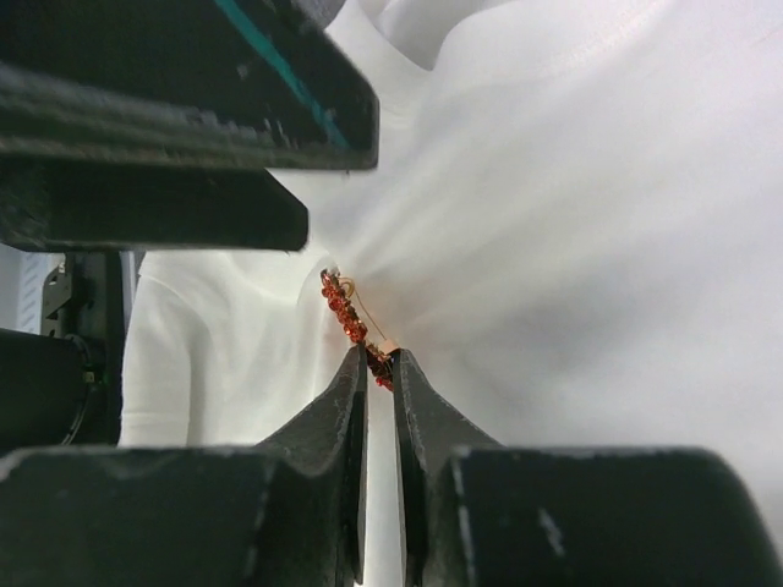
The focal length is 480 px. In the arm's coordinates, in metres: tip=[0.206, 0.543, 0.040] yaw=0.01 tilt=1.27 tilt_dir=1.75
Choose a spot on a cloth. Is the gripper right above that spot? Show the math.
Cloth: pixel (560, 232)
Spot straight below the gripper: (383, 361)
Gap right in the picture ≈ 0.055 m
Gap up in the picture ≈ 0.039 m
Picture right, in the arm's axes = (cos(yaw), sin(yaw)) = (cos(0.01), sin(0.01)) = (1.000, 0.010)
Picture up, in the arm's axes = (-sin(yaw), cos(yaw)) = (-0.010, 1.000)
Move = gap right × picture right + gap up × picture up = 0.055 × (1.000, 0.010) + 0.039 × (-0.010, 1.000) = (0.055, 0.040) m
Target = tip + move = (0.206, 0.543) + (0.055, 0.040) = (0.261, 0.583) m
Length of the move = √(0.055² + 0.040²) = 0.068 m
Lined up (within 0.02 m)? 0.068 ≥ 0.02, so no
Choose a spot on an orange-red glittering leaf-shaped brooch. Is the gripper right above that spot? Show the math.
Orange-red glittering leaf-shaped brooch: pixel (338, 290)
Spot straight below the gripper: (383, 361)
Gap right in the picture ≈ -0.017 m
Gap up in the picture ≈ 0.026 m
Picture right, in the arm's axes = (cos(yaw), sin(yaw)) = (cos(0.01), sin(0.01)) = (1.000, 0.010)
Picture up, in the arm's axes = (-sin(yaw), cos(yaw)) = (-0.010, 1.000)
Move = gap right × picture right + gap up × picture up = -0.017 × (1.000, 0.010) + 0.026 × (-0.010, 1.000) = (-0.017, 0.026) m
Target = tip + move = (0.206, 0.543) + (-0.017, 0.026) = (0.189, 0.569) m
Length of the move = √((-0.017)² + 0.026²) = 0.031 m
Lined up (within 0.02 m)? 0.031 ≥ 0.02, so no
